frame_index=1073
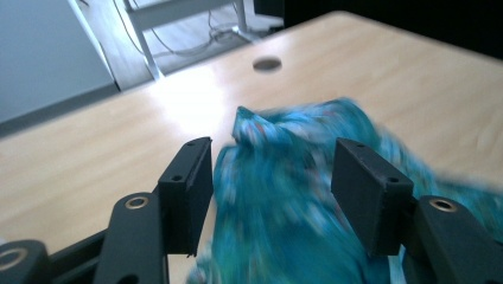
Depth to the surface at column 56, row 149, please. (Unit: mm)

roughly 342 millimetres

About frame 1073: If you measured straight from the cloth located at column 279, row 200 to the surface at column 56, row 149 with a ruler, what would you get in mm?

roughly 323 millimetres

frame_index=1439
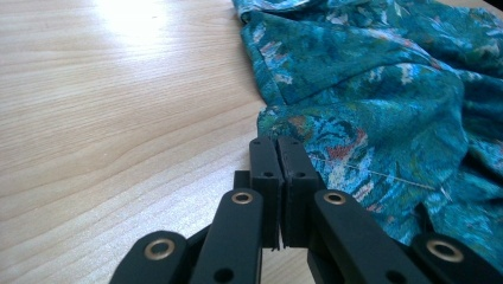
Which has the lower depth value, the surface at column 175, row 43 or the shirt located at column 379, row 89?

the shirt located at column 379, row 89

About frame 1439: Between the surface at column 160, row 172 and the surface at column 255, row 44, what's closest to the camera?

the surface at column 160, row 172

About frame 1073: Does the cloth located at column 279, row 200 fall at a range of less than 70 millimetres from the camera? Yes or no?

no

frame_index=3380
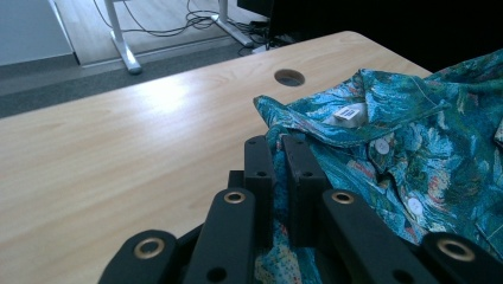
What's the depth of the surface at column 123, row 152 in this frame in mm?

roughly 277 millimetres

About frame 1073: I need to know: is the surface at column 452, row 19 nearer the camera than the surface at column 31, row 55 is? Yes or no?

yes

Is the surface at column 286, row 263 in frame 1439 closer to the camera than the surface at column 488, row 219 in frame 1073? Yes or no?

yes

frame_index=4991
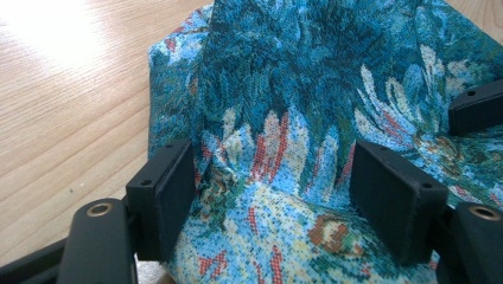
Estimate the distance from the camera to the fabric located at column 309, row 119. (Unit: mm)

roughly 98 millimetres

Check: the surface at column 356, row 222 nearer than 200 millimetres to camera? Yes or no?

yes

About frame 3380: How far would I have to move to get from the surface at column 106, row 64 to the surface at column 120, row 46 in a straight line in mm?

roughly 154 millimetres

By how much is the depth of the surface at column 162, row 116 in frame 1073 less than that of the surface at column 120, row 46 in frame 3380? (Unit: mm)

1174 millimetres

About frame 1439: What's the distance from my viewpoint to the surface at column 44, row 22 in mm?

roughly 200 millimetres

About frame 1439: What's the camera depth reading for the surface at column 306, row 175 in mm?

roughly 81 millimetres

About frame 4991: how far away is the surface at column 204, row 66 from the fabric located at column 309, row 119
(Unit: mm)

roughly 43 millimetres

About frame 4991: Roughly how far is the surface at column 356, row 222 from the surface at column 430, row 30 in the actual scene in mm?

roughly 109 millimetres

